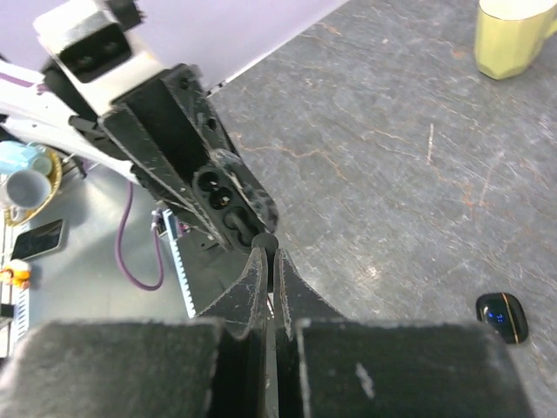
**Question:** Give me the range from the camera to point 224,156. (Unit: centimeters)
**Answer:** approx. 21.6 cm

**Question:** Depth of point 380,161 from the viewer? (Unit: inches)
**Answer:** approx. 20.1 in

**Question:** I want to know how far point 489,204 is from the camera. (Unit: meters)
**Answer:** approx. 0.428 m

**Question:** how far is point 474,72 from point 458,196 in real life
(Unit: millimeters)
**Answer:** approx. 208 mm

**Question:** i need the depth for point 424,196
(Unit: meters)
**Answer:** approx. 0.464 m

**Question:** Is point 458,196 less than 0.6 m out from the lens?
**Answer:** yes

